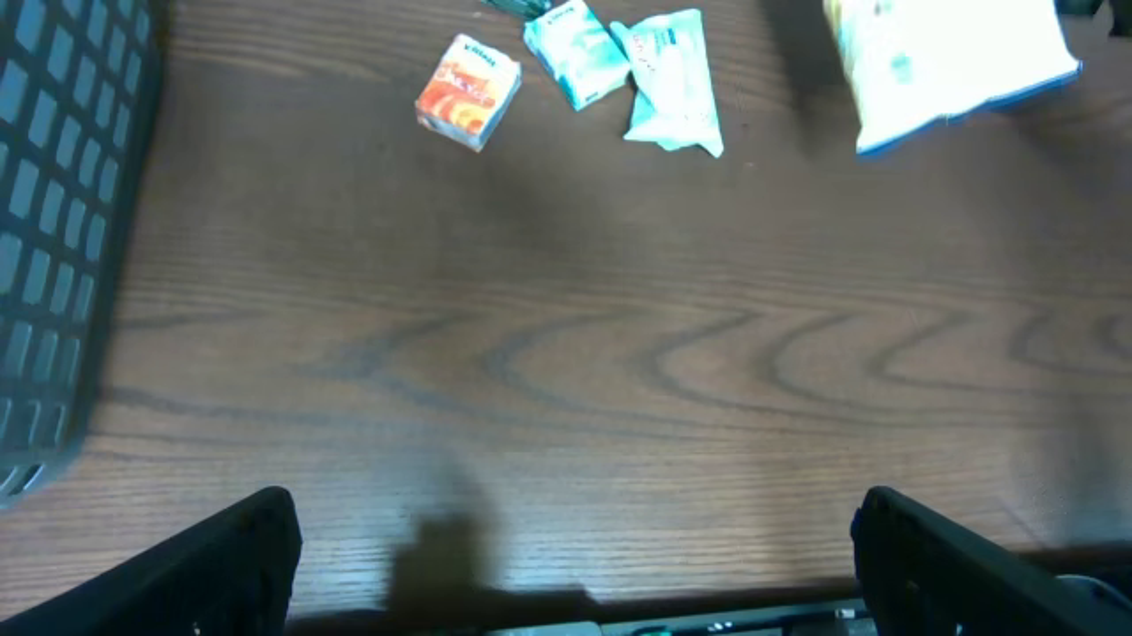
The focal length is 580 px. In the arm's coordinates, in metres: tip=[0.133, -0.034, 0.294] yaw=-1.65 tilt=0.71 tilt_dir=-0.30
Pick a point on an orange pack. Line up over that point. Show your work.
Orange pack: pixel (473, 85)
Where the gripper would land: (479, 473)
Offset right in the image ≈ -0.020 m
Offset up in the image ≈ 0.274 m
Image right, in the arm's axes = (cos(yaw), sin(yaw)) = (cos(-1.65), sin(-1.65)) = (-0.079, -0.997)
Image up, in the arm's axes = (-sin(yaw), cos(yaw)) = (0.997, -0.079)
Move = offset right × image right + offset up × image up = -0.020 × (-0.079, -0.997) + 0.274 × (0.997, -0.079) = (0.275, -0.002) m
Target = tip + move = (0.133, -0.034) + (0.275, -0.002) = (0.408, -0.036) m
Distance to move = √(0.275² + (-0.002)²) = 0.275 m
Lined up before moving (within 0.02 m)? 0.275 ≥ 0.02, so no
